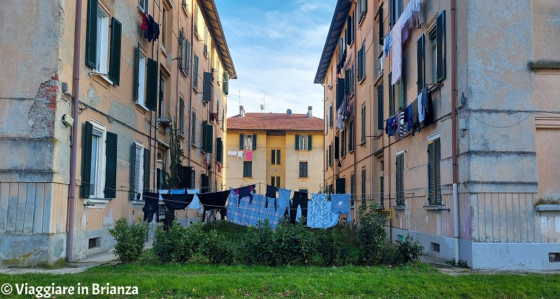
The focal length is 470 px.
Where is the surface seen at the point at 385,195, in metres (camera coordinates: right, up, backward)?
(3.98, -1.72, -17.91)

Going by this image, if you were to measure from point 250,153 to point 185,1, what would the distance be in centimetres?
2694

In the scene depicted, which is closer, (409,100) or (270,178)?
(409,100)

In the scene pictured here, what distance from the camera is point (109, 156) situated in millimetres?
13102

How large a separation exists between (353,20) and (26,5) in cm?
1763

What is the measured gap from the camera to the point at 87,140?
458 inches

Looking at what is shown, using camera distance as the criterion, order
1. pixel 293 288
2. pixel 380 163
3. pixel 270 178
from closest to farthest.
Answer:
pixel 293 288, pixel 380 163, pixel 270 178

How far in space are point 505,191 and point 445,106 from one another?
2.53 meters

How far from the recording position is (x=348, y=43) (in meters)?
26.0

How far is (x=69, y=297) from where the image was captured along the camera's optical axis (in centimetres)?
746

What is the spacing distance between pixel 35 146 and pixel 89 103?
2070 mm

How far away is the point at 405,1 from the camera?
1509cm

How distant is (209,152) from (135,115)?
41.6 ft

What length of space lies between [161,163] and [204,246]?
9501mm

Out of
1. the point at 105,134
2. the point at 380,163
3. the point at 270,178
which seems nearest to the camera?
the point at 105,134

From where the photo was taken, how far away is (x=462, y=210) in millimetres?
10844

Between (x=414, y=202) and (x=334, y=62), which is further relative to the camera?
(x=334, y=62)

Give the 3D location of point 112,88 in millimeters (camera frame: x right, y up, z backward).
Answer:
(-4751, 1726, -13445)

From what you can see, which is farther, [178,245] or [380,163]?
[380,163]

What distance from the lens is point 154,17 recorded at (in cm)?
1778

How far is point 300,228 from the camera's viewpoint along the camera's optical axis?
1081 centimetres

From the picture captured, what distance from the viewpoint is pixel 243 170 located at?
48188 millimetres

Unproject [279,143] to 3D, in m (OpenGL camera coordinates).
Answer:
(-0.04, 0.66, -49.59)
